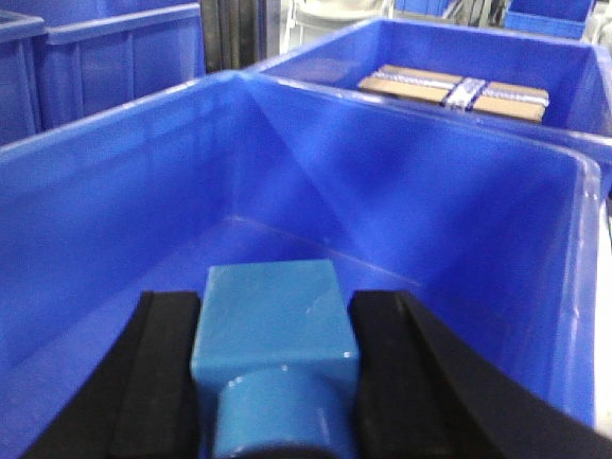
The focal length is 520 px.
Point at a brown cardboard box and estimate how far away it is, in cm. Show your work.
Pixel: (455, 92)
Edge pixels: (368, 77), (545, 106)
Size in pixels = sqrt((545 - 368)**2 + (106 - 77)**2) = 179 px
Real size ~ 23.6 cm
Depth = focal length * real size / size in pixels = 520 * 23.6 / 179 = 68.6 cm
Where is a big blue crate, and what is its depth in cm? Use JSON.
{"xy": [122, 39], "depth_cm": 68.5}
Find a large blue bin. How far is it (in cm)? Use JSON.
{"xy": [233, 168], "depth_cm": 52.2}
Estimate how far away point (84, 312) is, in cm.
40.1
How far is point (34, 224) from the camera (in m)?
0.33
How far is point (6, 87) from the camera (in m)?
0.56
